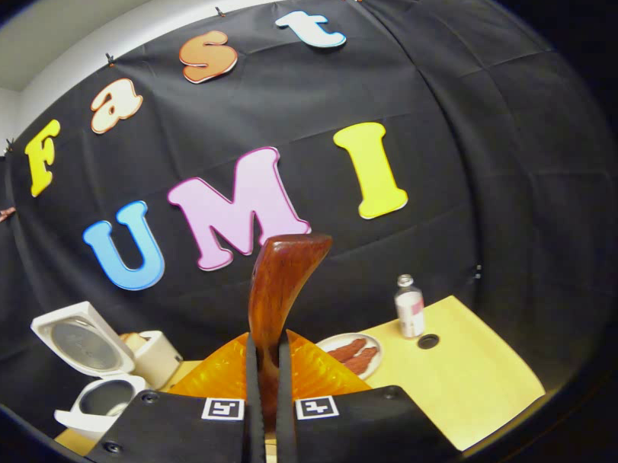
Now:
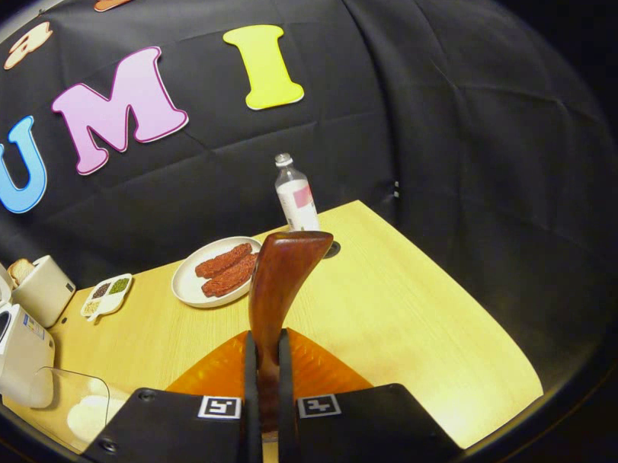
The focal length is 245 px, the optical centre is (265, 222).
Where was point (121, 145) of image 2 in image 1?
[246, 249]
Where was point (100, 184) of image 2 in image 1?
[219, 278]
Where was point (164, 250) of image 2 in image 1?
hidden
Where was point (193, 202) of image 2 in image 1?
[312, 299]
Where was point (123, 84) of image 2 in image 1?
[245, 189]
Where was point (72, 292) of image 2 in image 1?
[179, 362]
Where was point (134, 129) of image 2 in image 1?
[259, 235]
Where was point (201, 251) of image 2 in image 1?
[322, 343]
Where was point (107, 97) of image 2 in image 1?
[230, 199]
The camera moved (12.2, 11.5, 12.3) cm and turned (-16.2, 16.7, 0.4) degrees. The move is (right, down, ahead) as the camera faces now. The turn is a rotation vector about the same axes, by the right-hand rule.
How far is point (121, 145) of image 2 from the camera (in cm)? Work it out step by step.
Match in image 1: (246, 249)
Lens distortion: too large to triangulate
Depth by eye ~ 53.3 cm
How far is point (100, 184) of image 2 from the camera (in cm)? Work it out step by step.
Match in image 1: (219, 278)
Lens distortion: too large to triangulate
Depth by eye ~ 56.5 cm
